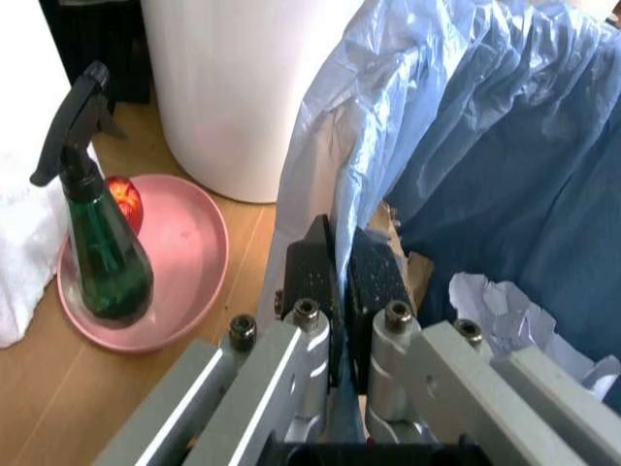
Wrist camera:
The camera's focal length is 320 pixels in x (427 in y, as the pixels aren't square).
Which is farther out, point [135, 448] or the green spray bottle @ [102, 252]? green spray bottle @ [102, 252]
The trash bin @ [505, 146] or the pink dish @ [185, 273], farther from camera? pink dish
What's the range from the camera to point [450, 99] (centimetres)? 18.1
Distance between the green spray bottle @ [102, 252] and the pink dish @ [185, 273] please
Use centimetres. 13.3
